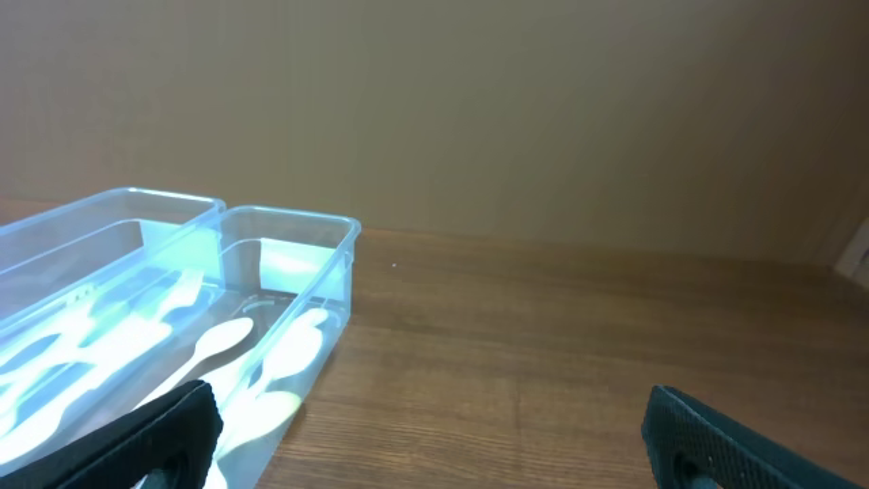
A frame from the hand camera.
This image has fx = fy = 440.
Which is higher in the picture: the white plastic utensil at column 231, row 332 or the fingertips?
The white plastic utensil at column 231, row 332.

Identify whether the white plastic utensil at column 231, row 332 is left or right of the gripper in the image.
Left.

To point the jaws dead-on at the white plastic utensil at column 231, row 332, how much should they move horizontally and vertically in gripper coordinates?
Left by 18.2 cm, then down by 16.7 cm.

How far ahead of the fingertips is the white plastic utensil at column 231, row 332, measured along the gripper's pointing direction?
25.5 cm.

